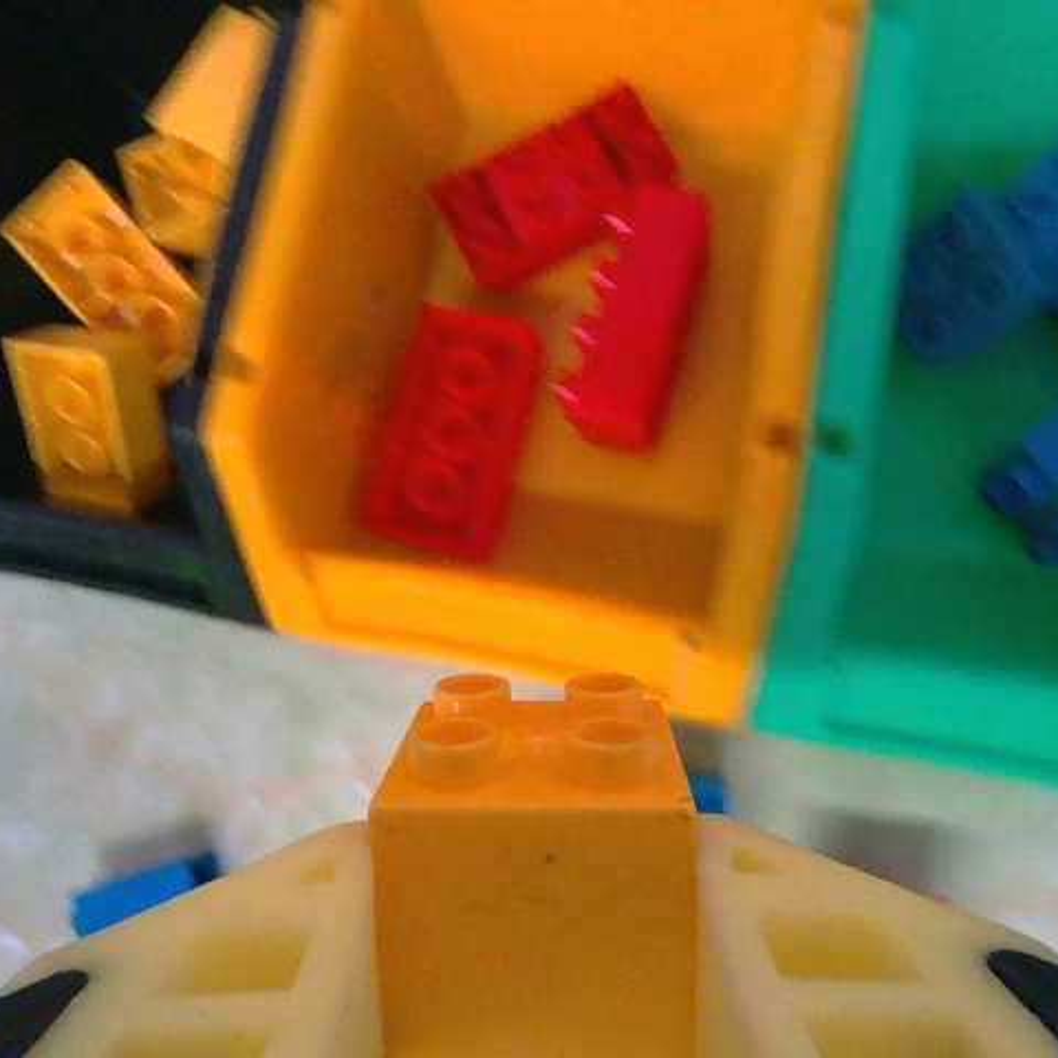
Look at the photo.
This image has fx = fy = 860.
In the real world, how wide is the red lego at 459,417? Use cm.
3.6 centimetres.
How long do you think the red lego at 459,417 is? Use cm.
6.5 centimetres.
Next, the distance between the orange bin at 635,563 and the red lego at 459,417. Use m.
0.062 metres.
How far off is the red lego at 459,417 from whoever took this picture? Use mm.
231 millimetres.
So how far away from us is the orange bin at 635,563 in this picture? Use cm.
23.6 centimetres.
